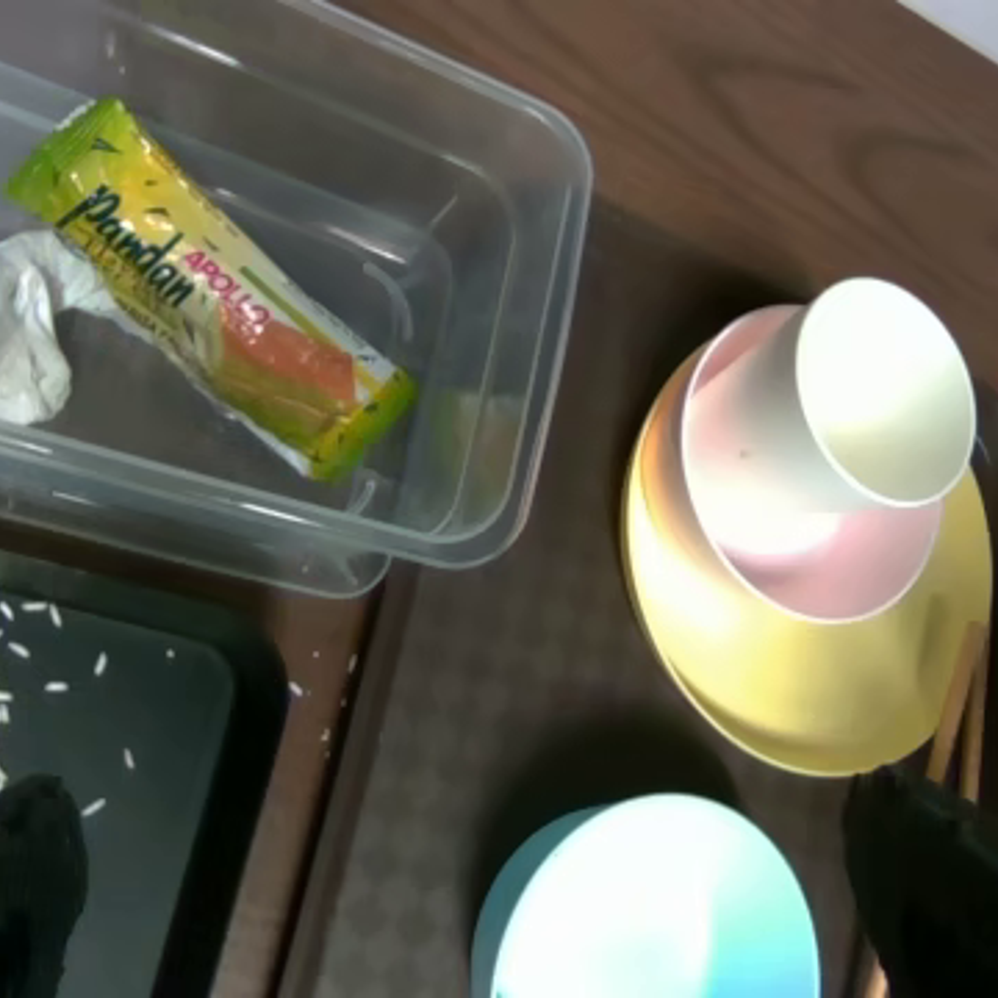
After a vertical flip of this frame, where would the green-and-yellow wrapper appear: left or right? left
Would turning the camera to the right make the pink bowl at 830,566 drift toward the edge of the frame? no
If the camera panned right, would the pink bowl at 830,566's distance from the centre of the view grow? no
